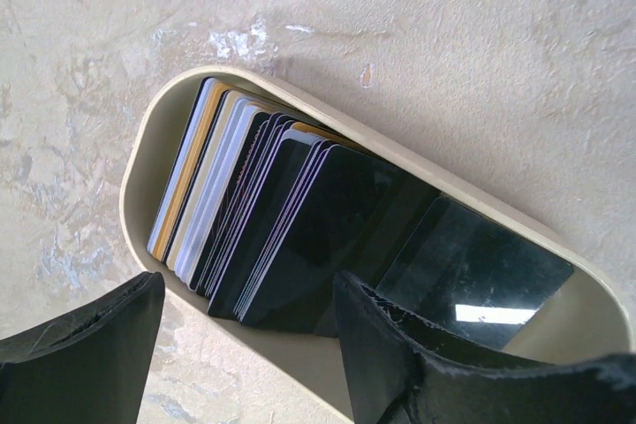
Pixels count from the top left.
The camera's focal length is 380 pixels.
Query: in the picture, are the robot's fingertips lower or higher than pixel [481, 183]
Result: The robot's fingertips are lower in the picture.
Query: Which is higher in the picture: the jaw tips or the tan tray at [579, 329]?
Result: The jaw tips are higher in the picture.
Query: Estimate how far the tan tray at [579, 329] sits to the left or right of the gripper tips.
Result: Close to 13.0 cm to the right.
